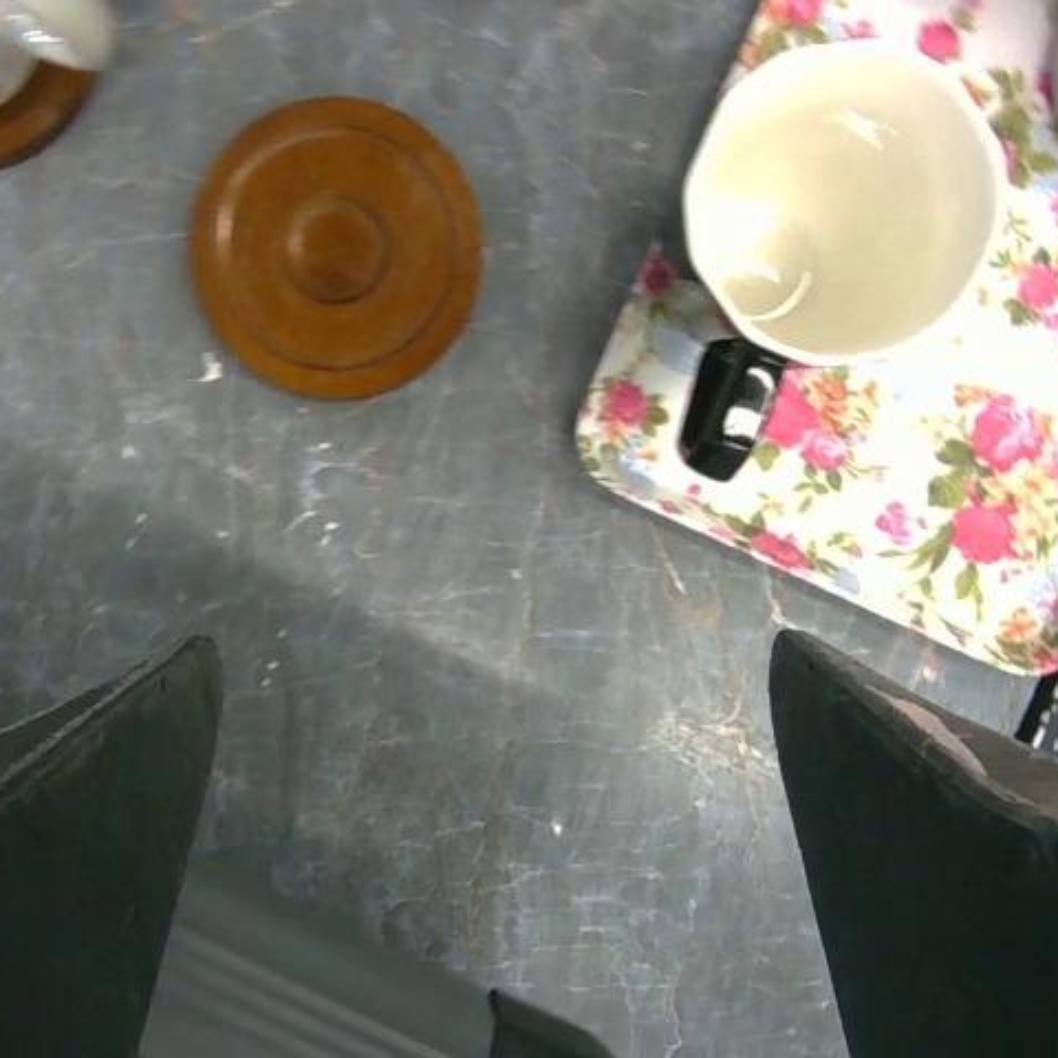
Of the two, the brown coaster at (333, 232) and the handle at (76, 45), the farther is the brown coaster.
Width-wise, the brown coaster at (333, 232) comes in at 4.2 inches.
